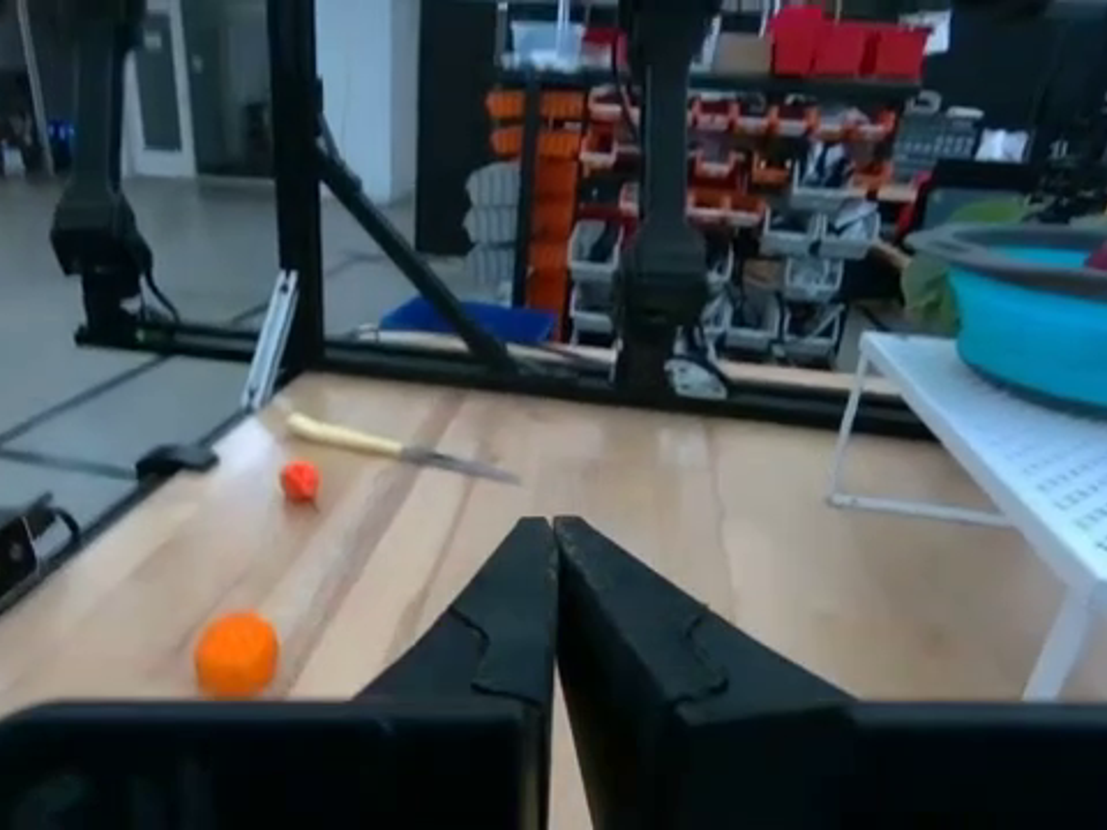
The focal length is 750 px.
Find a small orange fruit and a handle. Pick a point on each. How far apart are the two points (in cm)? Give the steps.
Small orange fruit: at (236, 649), depth ≈ 37.1 cm
Handle: at (324, 434), depth ≈ 64.6 cm
Offset in the image plane ≈ 10.2 cm
Depth offset = 64.6 − 37.1 = 27.5 cm
Straight-line distance = √(offset in the image plane² + depth offset²) = √(10.2² + 27.5²) = 29.3 cm
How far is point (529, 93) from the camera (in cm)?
246.5
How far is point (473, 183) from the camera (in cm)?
275.4
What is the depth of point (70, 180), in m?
0.776
